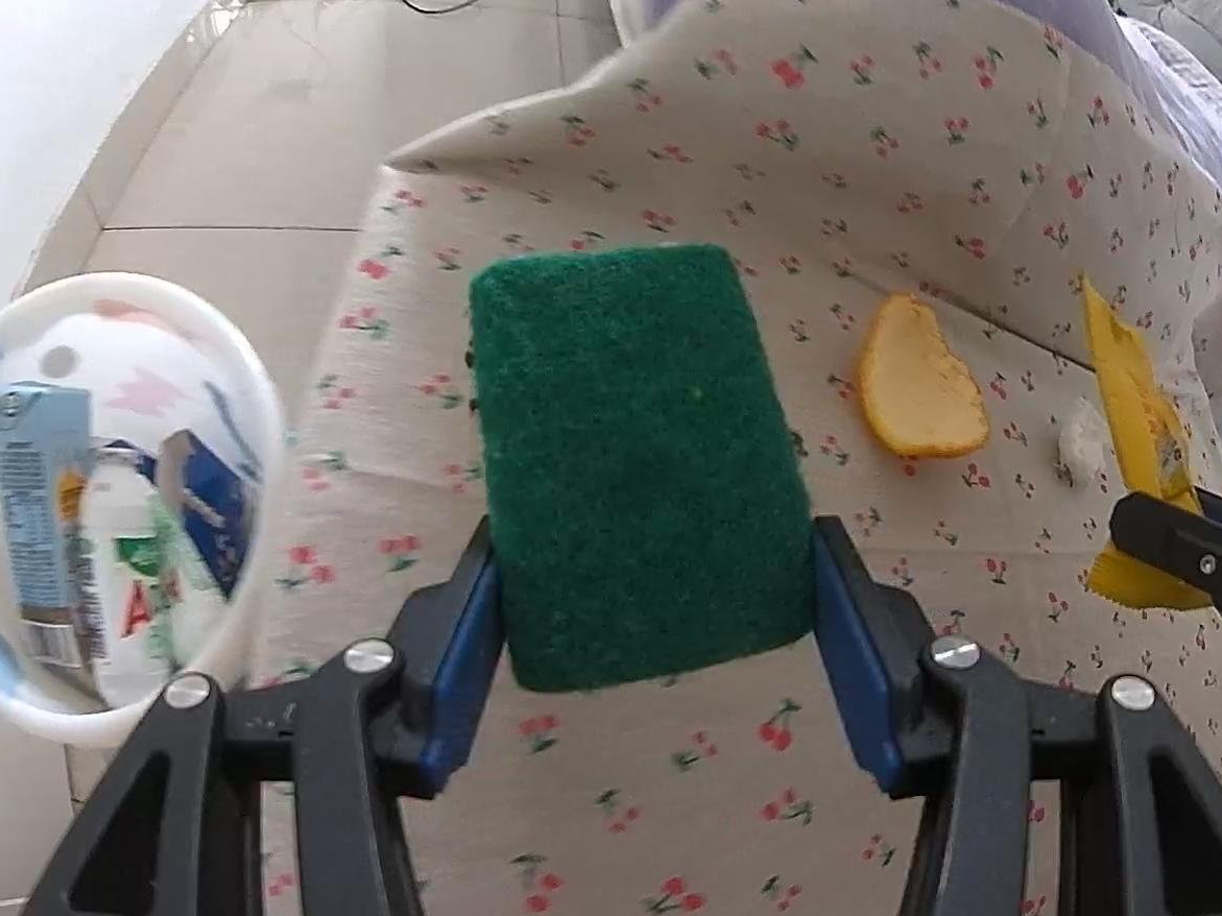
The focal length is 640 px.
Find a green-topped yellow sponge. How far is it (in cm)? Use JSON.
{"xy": [628, 447], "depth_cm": 11.1}
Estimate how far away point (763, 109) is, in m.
0.236
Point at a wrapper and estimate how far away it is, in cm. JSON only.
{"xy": [1129, 405], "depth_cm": 16.7}
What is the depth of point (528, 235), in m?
0.259
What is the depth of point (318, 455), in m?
0.183
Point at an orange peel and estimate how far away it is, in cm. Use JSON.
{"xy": [920, 394], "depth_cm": 25.8}
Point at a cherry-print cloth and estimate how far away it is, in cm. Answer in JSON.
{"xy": [894, 154], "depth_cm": 24.3}
